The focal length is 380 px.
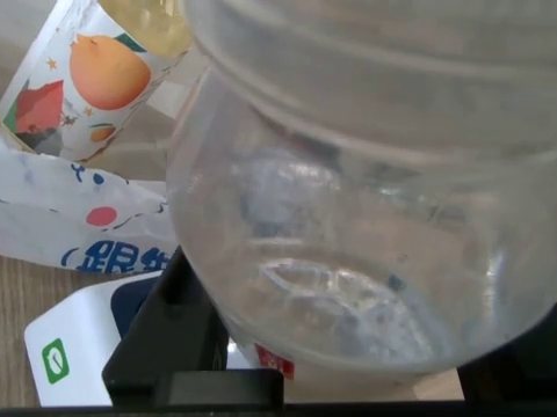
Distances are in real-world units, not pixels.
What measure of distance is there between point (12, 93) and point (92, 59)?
6.2 cm

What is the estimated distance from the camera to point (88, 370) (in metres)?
0.163

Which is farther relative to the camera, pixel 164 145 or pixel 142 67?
pixel 164 145

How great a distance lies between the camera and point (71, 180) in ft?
0.548

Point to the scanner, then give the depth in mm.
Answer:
(81,348), 166 mm

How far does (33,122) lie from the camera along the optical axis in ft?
0.734

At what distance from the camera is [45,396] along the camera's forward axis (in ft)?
0.558

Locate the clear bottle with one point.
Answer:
(377, 220)

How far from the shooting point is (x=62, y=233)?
188 millimetres

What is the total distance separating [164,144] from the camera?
34.9 cm

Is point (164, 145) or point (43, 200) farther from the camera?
point (164, 145)

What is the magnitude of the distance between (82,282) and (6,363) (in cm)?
5.3

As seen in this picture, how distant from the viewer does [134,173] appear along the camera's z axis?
12.11 inches

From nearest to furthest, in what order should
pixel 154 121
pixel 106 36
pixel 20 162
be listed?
pixel 20 162 → pixel 106 36 → pixel 154 121

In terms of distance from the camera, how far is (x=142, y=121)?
336mm

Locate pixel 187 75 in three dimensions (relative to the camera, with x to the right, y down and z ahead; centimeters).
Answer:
(-7.4, -10.8, 30.5)

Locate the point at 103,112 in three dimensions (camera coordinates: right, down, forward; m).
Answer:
(-0.101, -0.056, 0.221)

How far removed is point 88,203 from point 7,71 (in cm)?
13.8

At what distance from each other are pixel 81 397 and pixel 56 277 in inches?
3.17
